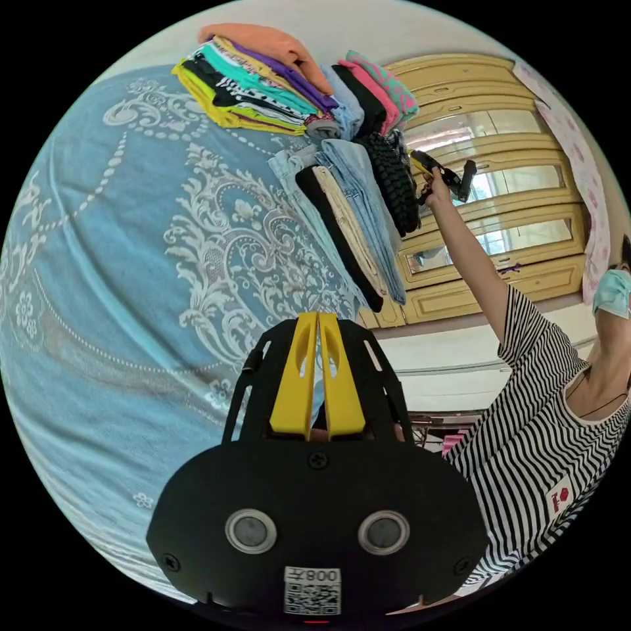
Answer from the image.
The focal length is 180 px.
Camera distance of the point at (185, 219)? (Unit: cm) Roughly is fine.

19 centimetres

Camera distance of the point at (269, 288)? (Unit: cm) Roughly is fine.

29 centimetres

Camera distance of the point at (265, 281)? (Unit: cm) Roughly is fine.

28 centimetres

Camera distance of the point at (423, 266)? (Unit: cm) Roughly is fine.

128 centimetres

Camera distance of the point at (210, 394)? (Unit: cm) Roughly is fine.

19 centimetres

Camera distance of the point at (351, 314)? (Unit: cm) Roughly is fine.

46 centimetres

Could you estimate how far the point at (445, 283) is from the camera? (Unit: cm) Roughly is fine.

128 centimetres

